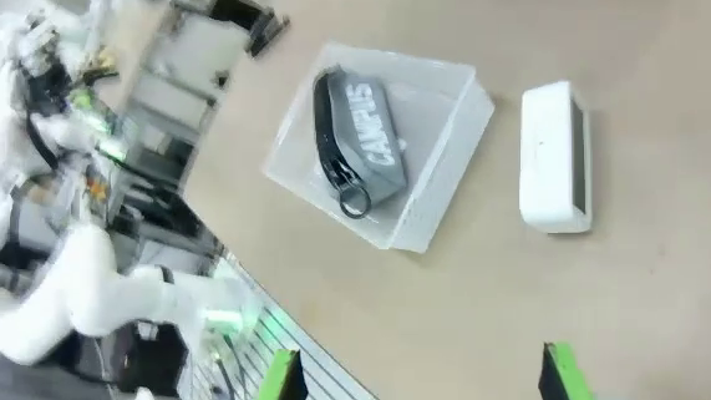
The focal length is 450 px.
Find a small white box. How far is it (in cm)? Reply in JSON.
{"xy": [405, 221], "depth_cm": 46.3}
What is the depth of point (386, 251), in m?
0.557
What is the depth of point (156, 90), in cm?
275.4
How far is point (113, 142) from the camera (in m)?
2.032
